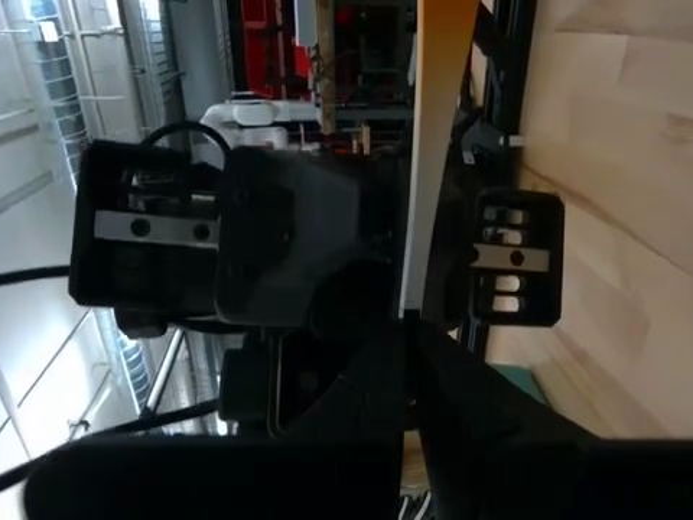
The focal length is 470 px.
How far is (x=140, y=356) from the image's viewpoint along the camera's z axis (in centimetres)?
468.9

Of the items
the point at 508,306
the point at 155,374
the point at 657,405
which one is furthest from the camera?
the point at 155,374

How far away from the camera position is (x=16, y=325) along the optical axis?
3.492 m

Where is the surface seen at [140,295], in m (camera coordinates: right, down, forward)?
(-0.073, 0.013, 0.170)

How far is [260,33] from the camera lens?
3.352 meters

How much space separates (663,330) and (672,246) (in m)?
0.060

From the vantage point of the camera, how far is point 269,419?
177 mm

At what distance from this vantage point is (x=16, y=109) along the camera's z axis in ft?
11.411

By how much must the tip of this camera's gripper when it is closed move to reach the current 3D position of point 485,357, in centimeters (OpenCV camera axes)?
(18.7, 12.2, 56.0)

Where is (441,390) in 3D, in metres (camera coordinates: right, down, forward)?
(0.015, 0.021, 0.075)

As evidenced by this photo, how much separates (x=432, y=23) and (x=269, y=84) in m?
3.667

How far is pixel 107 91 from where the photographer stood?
3.891 metres

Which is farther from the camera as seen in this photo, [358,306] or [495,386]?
[358,306]

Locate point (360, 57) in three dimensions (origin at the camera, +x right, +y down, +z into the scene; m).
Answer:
(0.098, -1.377, 3.176)

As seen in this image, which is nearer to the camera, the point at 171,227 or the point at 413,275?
the point at 413,275

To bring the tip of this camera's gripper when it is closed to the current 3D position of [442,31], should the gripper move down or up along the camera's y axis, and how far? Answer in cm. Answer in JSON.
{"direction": "up", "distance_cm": 5.7}

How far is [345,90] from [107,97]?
2.374 metres

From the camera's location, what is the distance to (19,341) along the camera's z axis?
11.546 ft

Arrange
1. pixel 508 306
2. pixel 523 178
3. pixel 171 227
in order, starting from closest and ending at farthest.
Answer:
pixel 171 227 < pixel 508 306 < pixel 523 178

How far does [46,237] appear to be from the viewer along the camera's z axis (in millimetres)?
3744

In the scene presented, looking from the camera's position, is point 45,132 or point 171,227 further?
point 45,132

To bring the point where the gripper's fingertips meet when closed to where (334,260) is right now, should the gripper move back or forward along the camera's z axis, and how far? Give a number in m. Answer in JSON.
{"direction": "forward", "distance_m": 0.047}

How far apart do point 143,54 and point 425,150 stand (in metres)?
4.494

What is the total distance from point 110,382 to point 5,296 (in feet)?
4.558

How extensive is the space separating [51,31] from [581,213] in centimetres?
423.7

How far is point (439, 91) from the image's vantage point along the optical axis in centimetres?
8.1

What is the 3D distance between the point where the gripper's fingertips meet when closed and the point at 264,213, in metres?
0.071
